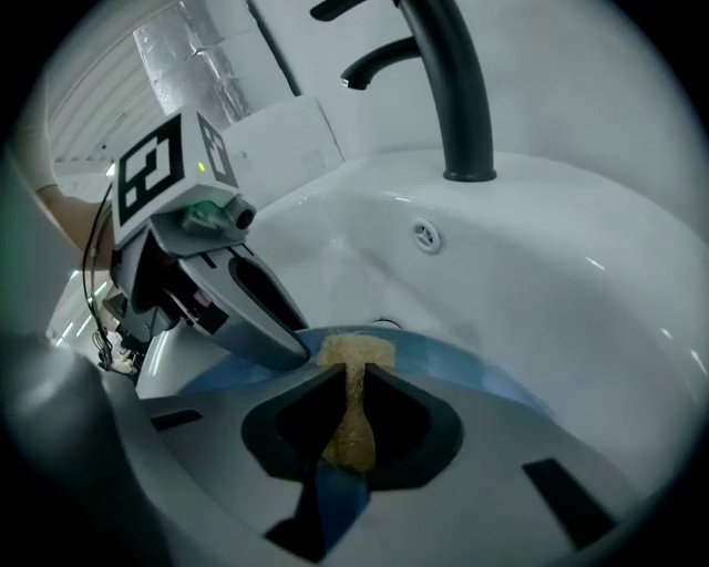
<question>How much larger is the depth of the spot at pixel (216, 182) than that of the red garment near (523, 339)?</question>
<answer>not in frame</answer>
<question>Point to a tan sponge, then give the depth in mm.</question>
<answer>(355, 351), 116 millimeters</answer>
